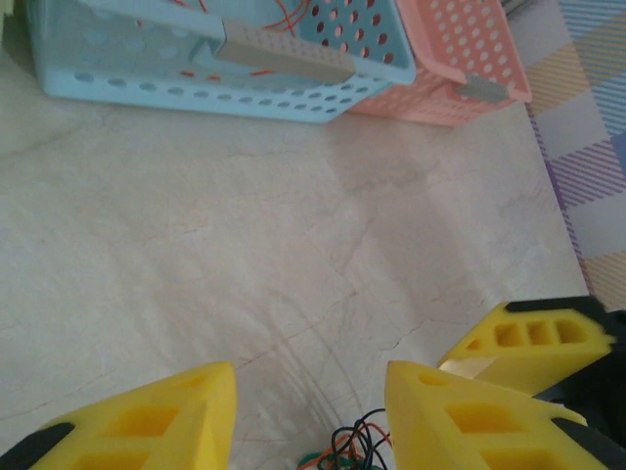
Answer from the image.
**Question:** In the hand cam, gripper up or down to aim squarely at the blue basket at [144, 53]?
[A] up
[B] down
**Answer:** [A]

**Question:** Need depth of the blue basket from the camera.
[A] 100 millimeters
[B] 278 millimeters
[C] 166 millimeters
[D] 465 millimeters
**Answer:** [C]

**Question:** how far left or right do the fingers have to go to be in line with the blue basket
[A] 72 millimeters right
[B] 72 millimeters left
**Answer:** [B]

